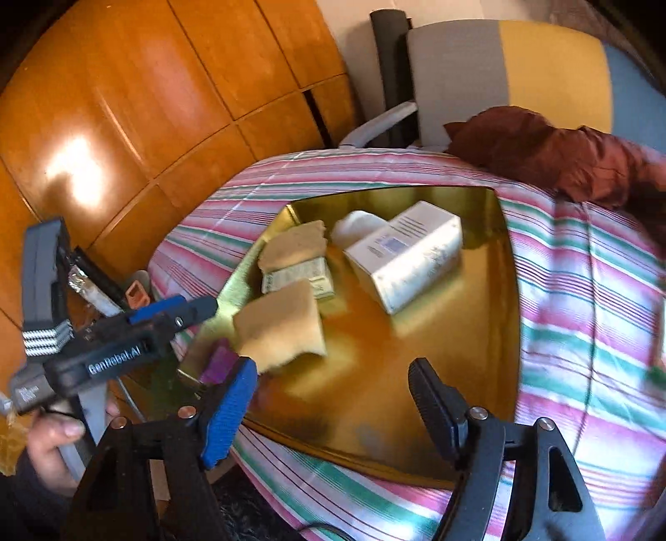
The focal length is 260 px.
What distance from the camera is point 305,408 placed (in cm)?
20.4

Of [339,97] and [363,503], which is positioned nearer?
[363,503]

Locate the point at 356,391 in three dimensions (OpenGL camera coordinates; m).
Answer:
(0.020, -0.082, -0.199)

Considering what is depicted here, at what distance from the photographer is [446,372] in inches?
7.08

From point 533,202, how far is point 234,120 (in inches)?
39.48

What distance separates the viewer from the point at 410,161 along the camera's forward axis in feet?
1.336

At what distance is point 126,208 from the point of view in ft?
2.032

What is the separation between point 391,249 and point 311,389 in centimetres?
13.8

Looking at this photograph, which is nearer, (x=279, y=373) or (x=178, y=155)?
(x=279, y=373)

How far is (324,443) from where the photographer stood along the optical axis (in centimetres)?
17.9

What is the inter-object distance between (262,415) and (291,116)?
3.838 feet

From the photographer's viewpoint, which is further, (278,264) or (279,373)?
(278,264)

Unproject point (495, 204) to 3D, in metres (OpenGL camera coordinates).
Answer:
(0.170, 0.090, -0.214)

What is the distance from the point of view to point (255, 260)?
0.996ft

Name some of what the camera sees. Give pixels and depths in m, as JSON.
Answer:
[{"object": "tan sponge", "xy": [283, 328], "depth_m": 0.200}]

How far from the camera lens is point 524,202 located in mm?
256

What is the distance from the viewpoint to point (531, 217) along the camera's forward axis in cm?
23.9

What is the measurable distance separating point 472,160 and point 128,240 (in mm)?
983
